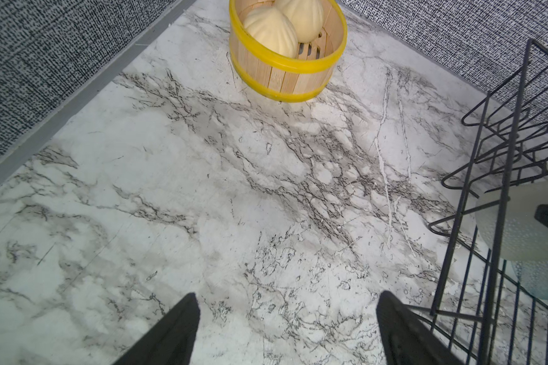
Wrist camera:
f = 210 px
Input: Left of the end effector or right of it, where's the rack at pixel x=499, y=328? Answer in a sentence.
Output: With the gripper as reference, the rack at pixel x=499, y=328 sits to the right.
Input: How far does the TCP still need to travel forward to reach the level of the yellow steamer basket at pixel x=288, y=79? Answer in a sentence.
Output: The approach depth from the fingertips to the yellow steamer basket at pixel x=288, y=79 is about 24.4 centimetres.
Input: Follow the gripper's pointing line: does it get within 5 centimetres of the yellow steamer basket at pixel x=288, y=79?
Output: Nope
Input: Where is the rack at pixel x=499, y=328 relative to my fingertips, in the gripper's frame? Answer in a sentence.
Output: The TCP reaches the rack at pixel x=499, y=328 after a tool-frame translation of 28.7 centimetres to the right, 19.9 centimetres down and 10.7 centimetres forward.
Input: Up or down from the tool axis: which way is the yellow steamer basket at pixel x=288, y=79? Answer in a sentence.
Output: For pointing at the yellow steamer basket at pixel x=288, y=79, the required vertical shift in the gripper frame is up.
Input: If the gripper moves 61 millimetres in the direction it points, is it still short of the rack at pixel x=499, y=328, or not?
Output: Yep
